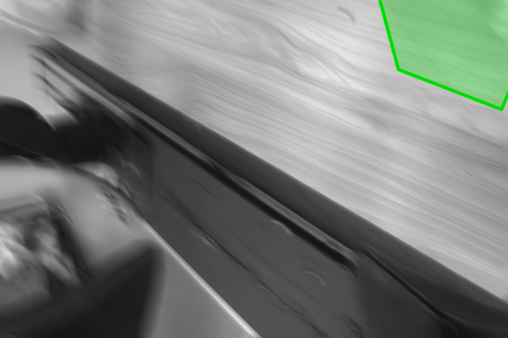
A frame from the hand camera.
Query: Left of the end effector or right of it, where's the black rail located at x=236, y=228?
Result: For the black rail located at x=236, y=228, it's left.
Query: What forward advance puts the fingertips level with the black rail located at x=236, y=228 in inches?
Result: About 4.6 inches, forward only.
